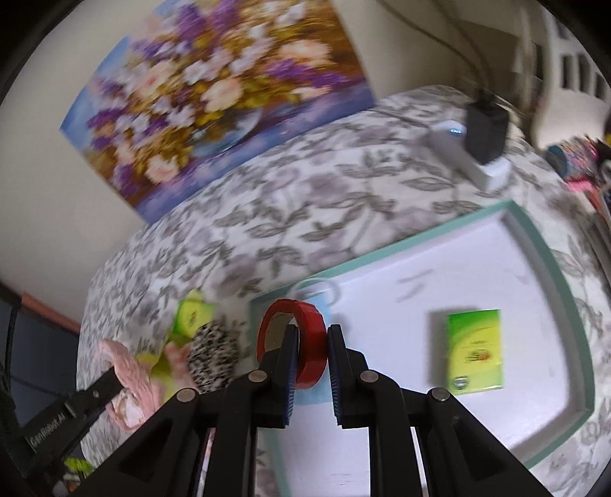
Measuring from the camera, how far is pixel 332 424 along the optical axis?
0.173 meters

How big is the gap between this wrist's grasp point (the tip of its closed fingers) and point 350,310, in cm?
9.2

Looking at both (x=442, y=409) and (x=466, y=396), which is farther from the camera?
(x=466, y=396)

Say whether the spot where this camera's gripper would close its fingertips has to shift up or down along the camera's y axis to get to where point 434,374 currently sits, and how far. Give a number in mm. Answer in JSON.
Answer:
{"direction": "down", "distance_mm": 50}

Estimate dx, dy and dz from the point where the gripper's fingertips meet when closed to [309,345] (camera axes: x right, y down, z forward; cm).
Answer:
(-0.1, 0.0, -2.0)

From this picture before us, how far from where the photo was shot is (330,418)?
176 mm

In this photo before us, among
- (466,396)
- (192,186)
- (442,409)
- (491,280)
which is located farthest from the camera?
(192,186)

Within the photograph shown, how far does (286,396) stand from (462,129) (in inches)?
13.35

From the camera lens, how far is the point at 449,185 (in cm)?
22.9

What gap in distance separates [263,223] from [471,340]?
27.9 centimetres

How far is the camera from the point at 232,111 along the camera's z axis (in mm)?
333

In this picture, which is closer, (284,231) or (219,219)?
(284,231)

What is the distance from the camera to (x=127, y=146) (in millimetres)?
327

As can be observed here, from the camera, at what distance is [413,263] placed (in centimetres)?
20.7

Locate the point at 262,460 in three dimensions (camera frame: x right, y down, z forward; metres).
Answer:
(-0.048, 0.195, 0.178)

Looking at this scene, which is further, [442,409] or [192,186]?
[192,186]

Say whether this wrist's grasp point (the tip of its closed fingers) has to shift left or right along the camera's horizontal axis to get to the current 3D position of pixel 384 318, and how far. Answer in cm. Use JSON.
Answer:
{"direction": "right", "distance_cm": 6.6}

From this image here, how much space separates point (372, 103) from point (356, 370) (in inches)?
17.38

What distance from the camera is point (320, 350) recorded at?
0.363ft

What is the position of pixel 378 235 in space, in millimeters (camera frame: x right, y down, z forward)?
(73, -35, 239)

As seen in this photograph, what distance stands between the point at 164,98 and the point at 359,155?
36.6 cm

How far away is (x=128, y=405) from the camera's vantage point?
0.104m

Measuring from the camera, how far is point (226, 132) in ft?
1.195

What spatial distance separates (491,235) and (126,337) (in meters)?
0.597

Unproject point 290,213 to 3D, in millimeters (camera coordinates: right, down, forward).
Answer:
(-26, -74, 303)

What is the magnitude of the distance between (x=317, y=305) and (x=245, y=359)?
0.114 metres

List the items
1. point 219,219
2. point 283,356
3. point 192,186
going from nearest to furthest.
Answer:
point 283,356 → point 219,219 → point 192,186
